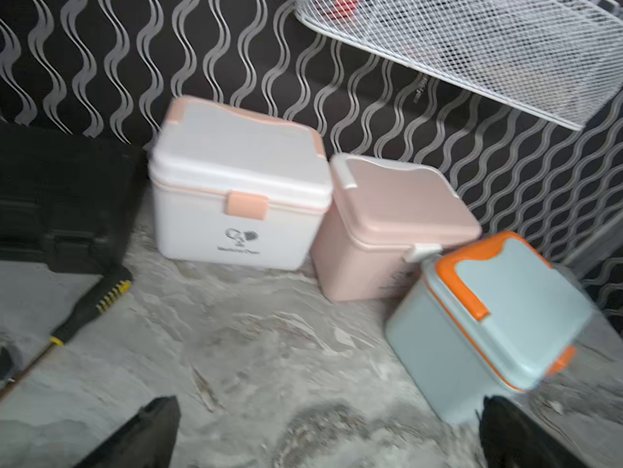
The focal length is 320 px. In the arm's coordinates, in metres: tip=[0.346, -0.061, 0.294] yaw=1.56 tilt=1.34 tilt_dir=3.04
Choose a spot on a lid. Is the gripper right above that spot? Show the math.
Lid: pixel (222, 150)
Where the gripper would land: below the picture
Offset right in the picture ≈ -0.092 m
Offset up in the picture ≈ 0.310 m
Picture right, in the arm's axes = (cos(yaw), sin(yaw)) = (cos(1.56), sin(1.56)) = (0.011, 1.000)
Picture up, in the arm's axes = (-sin(yaw), cos(yaw)) = (-1.000, 0.011)
Move = offset right * picture right + offset up * picture up = -0.092 * (0.011, 1.000) + 0.310 * (-1.000, 0.011) = (-0.311, -0.089) m
Goal = tip + move = (0.346, -0.061) + (-0.311, -0.089) = (0.035, -0.150) m
Distance to move = sqrt((-0.311)^2 + (-0.089)^2) = 0.323 m
Lined up (within 0.02 m)? 0.323 >= 0.02, so no
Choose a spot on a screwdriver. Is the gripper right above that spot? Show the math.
Screwdriver: pixel (111, 286)
Where the gripper would land: below the picture
Offset right in the picture ≈ -0.171 m
Offset up in the picture ≈ 0.202 m
Picture right, in the arm's axes = (cos(yaw), sin(yaw)) = (cos(1.56), sin(1.56)) = (0.011, 1.000)
Picture up, in the arm's axes = (-sin(yaw), cos(yaw)) = (-1.000, 0.011)
Move = offset right * picture right + offset up * picture up = -0.171 * (0.011, 1.000) + 0.202 * (-1.000, 0.011) = (-0.204, -0.169) m
Goal = tip + move = (0.346, -0.061) + (-0.204, -0.169) = (0.142, -0.230) m
Distance to move = sqrt((-0.204)^2 + (-0.169)^2) = 0.265 m
Lined up (within 0.02 m)? 0.265 >= 0.02, so no
